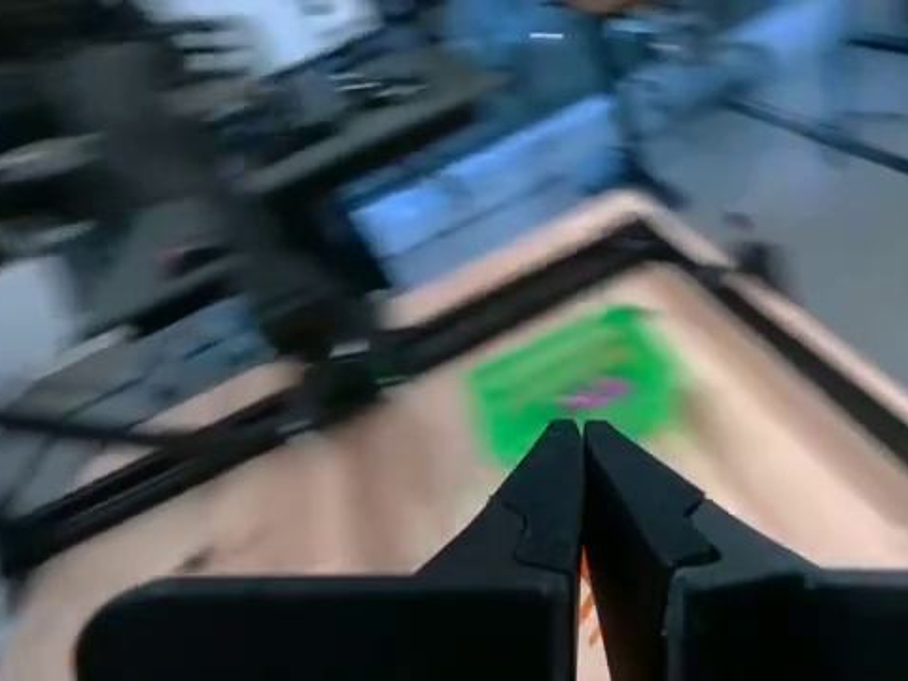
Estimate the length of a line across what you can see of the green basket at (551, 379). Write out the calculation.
Actual size ≈ 16.6 cm
Edges: (475, 428), (669, 357)
Size in pixels = √((669 − 475)² + (428 − 357)²) = 207 px
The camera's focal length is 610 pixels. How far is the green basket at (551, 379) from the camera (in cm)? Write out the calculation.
Distance = focal length × actual size / size in pixels = 610 × 16.6 / 207 = 48.9 cm
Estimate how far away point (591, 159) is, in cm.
303.0
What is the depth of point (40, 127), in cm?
23.6
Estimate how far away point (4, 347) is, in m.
2.883
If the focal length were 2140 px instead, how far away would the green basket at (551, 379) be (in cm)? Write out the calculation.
Distance = focal length × actual size / size in pixels = 2140 × 16.6 / 207 = 171.6 cm
